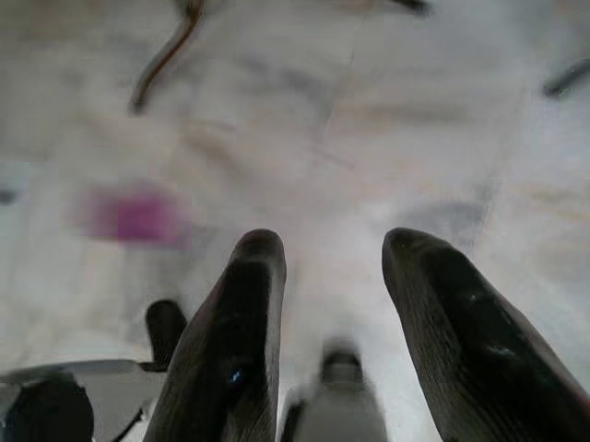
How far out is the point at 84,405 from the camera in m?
0.322

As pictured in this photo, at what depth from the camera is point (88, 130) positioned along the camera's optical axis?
83.6 cm

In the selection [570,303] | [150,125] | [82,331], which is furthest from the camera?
[150,125]

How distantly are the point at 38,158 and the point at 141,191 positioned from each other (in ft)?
0.884

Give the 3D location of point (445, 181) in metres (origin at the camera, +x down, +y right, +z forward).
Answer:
(-0.069, 0.276, 0.671)

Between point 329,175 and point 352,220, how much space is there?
9.8 cm

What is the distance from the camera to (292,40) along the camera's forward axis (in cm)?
82.3

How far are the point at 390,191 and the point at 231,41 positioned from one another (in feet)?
1.641

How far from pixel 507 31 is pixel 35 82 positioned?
1.072 metres

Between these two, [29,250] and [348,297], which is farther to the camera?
[29,250]

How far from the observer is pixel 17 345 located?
0.743m

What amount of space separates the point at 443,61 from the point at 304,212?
44.0cm

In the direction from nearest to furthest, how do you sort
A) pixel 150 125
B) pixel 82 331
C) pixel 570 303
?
pixel 570 303 → pixel 82 331 → pixel 150 125

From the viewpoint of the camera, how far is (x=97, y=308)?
724mm

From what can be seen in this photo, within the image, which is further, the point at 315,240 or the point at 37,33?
the point at 37,33

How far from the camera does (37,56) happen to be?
878 millimetres

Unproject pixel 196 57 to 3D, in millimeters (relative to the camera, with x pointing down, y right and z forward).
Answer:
(-368, -218, 837)

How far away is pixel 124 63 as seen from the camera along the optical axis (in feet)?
2.781

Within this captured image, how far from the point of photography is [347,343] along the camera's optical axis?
63.1 centimetres

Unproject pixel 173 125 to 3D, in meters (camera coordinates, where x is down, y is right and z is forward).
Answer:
(-0.207, -0.263, 0.815)

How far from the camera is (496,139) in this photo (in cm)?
68.3

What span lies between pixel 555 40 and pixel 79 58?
105.3cm

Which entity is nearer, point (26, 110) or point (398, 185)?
point (398, 185)
